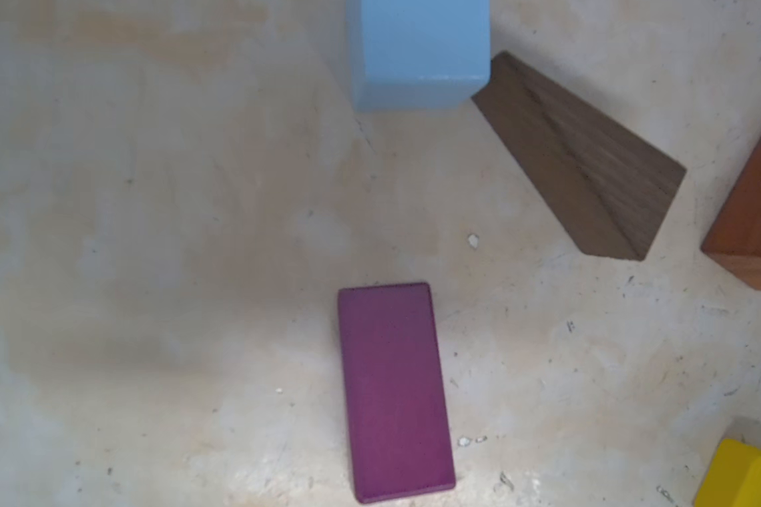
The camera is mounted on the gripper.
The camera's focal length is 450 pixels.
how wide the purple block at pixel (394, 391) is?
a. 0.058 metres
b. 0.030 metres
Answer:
b.
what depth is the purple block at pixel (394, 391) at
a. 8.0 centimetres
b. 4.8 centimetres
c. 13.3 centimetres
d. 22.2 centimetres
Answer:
c.
